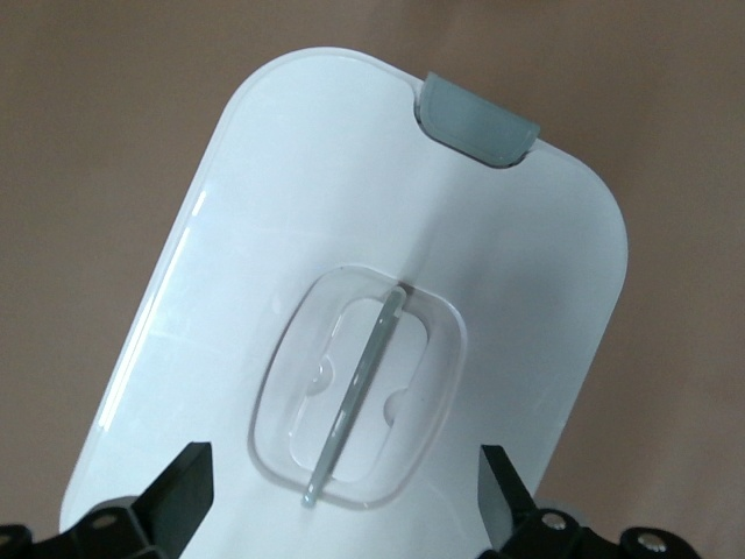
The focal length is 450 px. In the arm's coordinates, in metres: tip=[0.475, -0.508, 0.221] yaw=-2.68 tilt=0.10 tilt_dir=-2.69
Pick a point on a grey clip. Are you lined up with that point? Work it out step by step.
Grey clip: pixel (459, 119)
Spot straight below the gripper: (342, 386)
Offset right in the image ≈ 0.065 m
Offset up in the image ≈ 0.141 m
Image right, in the arm's axes = (cos(yaw), sin(yaw)) = (cos(-2.68), sin(-2.68)) = (-0.895, -0.445)
Image up, in the arm's axes = (-sin(yaw), cos(yaw)) = (0.445, -0.895)
Move = offset right · image right + offset up · image up = 0.065 · (-0.895, -0.445) + 0.141 · (0.445, -0.895) = (0.005, -0.155) m
Goal = tip + move = (0.475, -0.508) + (0.005, -0.155) = (0.480, -0.663) m
Length of the move = √(0.005² + (-0.155)²) = 0.155 m
Lined up (within 0.02 m)? 0.155 ≥ 0.02, so no
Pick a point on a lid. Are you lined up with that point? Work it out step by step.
Lid: pixel (387, 288)
Spot straight below the gripper: (342, 386)
Offset right in the image ≈ 0.026 m
Offset up in the image ≈ 0.053 m
Image right, in the arm's axes = (cos(yaw), sin(yaw)) = (cos(-2.68), sin(-2.68)) = (-0.895, -0.445)
Image up, in the arm's axes = (-sin(yaw), cos(yaw)) = (0.445, -0.895)
Move = offset right · image right + offset up · image up = 0.026 · (-0.895, -0.445) + 0.053 · (0.445, -0.895) = (0.000, -0.059) m
Goal = tip + move = (0.475, -0.508) + (0.000, -0.059) = (0.475, -0.567) m
Length of the move = √(0.000² + (-0.059)²) = 0.059 m
Lined up (within 0.02 m)? 0.059 ≥ 0.02, so no
